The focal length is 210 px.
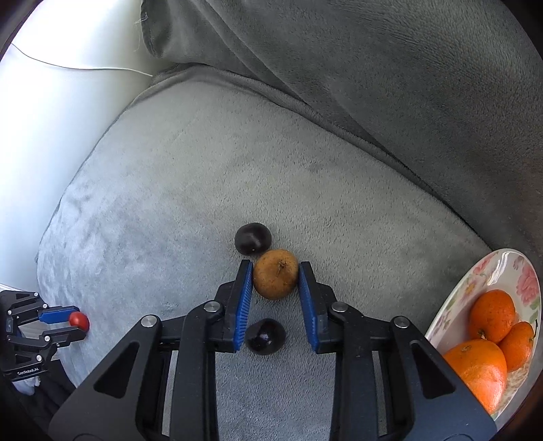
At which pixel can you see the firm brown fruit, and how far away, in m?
(275, 279), 0.107 m

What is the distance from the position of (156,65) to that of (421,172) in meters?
0.380

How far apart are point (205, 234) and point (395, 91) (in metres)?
0.158

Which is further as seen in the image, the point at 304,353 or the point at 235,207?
the point at 235,207

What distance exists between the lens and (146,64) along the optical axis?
0.226 metres

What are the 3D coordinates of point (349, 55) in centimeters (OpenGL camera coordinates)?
(4.5, 9.3, -9.1)

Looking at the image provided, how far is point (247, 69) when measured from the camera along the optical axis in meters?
0.184

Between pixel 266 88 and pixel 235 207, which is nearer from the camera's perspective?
pixel 235 207

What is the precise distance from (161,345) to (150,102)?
1.004ft

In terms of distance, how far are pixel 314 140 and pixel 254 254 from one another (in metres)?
0.103

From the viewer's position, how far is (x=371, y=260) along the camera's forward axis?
122 mm

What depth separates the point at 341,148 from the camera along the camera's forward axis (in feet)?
0.514

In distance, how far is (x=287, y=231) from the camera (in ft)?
0.457

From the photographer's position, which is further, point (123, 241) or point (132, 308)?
point (123, 241)

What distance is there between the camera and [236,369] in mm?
109

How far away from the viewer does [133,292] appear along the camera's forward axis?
139 millimetres

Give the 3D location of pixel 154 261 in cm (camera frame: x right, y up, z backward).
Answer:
(-9.5, -3.9, -14.7)

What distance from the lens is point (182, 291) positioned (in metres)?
0.135
